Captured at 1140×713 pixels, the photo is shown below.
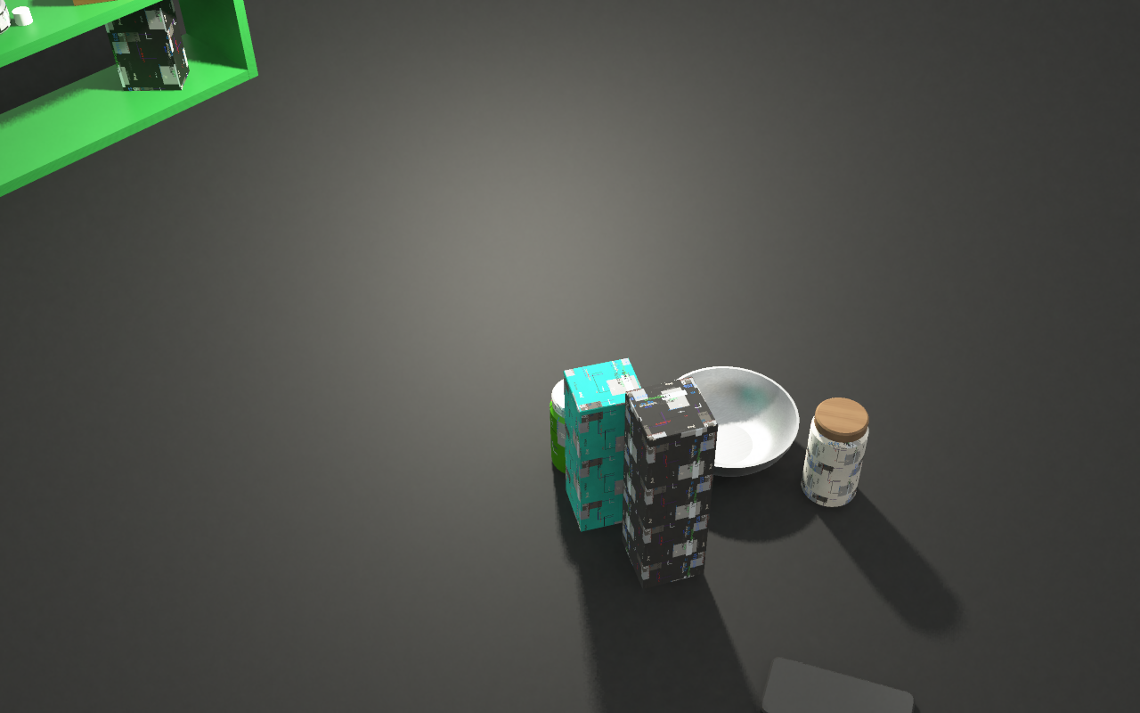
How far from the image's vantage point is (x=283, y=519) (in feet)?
4.750

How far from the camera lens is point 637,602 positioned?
135.9 cm

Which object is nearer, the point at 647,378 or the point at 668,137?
the point at 647,378

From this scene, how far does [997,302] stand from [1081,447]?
264mm

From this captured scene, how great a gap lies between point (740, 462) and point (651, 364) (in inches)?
7.68

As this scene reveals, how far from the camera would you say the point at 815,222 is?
1835mm

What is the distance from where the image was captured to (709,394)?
155.3cm

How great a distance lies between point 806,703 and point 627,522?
0.861 feet

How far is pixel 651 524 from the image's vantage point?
1.299 meters

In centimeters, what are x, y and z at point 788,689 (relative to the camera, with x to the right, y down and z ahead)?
(21.7, 33.0, 127.1)

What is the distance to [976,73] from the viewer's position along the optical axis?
2.123 m

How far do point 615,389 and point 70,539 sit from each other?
2.091ft

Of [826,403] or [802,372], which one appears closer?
[826,403]

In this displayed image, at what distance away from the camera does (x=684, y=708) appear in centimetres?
126.7

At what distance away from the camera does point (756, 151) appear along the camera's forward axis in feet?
6.447

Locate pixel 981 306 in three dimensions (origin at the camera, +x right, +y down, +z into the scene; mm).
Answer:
(546, -67, 1699)

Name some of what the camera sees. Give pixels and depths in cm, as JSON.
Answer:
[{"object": "bowl", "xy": [747, 418], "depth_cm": 154.3}]

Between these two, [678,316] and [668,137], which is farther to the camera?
[668,137]
